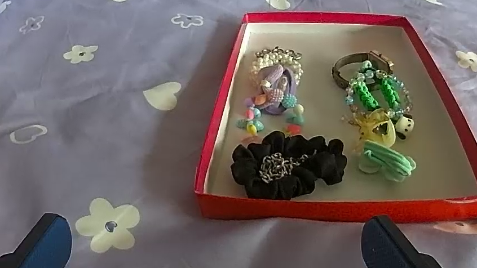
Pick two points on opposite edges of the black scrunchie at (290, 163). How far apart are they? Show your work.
Real span ≈ 8.1 cm
Edges: (232, 163), (344, 169)
Span in the image = √((344 − 232)² + (169 − 163)²) = 112 px
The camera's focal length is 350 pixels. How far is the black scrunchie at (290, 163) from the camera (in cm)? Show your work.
Distance from the camera = focal length × real span ÷ span in the image = 350 × 8.1 ÷ 112 = 25.3 cm
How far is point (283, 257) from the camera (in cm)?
18.6
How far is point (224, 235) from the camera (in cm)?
20.6
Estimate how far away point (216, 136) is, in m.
0.276
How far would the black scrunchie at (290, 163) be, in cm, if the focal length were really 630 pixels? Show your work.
Distance from the camera = focal length × real span ÷ span in the image = 630 × 8.1 ÷ 112 = 45.6 cm
